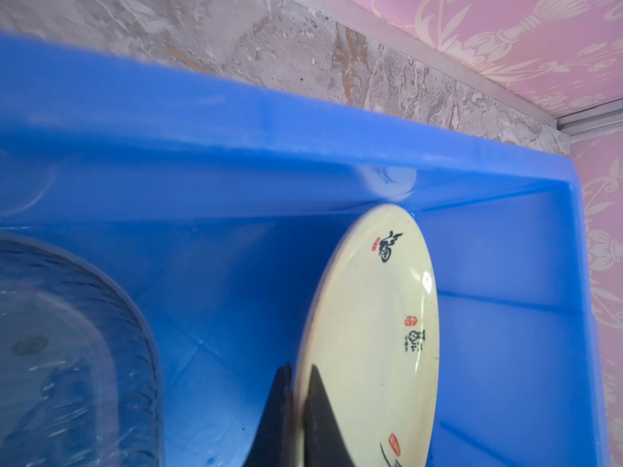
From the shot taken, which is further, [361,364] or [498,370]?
[498,370]

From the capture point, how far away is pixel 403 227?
0.16 metres

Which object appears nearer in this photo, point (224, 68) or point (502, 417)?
point (224, 68)

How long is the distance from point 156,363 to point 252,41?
0.17 m

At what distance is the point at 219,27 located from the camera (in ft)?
0.47

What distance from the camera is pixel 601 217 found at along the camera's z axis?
0.47 metres

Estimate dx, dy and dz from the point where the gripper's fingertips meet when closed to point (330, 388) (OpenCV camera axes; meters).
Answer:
(0.015, 0.022, 0.036)

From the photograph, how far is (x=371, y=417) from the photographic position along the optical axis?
0.503 feet

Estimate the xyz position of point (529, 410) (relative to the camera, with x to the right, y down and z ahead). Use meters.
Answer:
(0.127, 0.097, 0.162)

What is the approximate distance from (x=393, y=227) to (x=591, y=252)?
0.54 meters

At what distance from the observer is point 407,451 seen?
0.17 meters

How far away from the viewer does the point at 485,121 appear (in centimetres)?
30.2

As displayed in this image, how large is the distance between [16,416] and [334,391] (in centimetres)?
12.3

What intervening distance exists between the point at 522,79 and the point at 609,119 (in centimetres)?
21.7

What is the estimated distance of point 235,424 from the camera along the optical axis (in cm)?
13.1

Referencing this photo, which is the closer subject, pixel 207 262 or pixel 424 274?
pixel 207 262

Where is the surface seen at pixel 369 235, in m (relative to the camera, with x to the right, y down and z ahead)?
(0.029, 0.001, 0.136)

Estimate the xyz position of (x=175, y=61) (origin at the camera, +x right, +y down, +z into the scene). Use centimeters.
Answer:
(-7.0, -8.2, 12.9)

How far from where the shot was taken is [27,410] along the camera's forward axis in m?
0.09

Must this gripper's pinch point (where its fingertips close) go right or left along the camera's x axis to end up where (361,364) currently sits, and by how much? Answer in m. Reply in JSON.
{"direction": "right", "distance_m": 0.033}

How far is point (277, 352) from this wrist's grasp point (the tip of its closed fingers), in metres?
0.05

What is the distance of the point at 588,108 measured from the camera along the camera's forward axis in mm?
449

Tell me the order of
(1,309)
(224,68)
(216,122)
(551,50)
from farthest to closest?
(551,50)
(224,68)
(1,309)
(216,122)

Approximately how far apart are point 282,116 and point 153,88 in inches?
0.89

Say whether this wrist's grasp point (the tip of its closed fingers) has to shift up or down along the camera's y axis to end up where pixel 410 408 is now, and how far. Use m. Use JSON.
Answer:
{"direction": "down", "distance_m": 0.056}

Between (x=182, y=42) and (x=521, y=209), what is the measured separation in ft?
0.67

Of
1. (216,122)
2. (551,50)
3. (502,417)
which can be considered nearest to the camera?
(216,122)
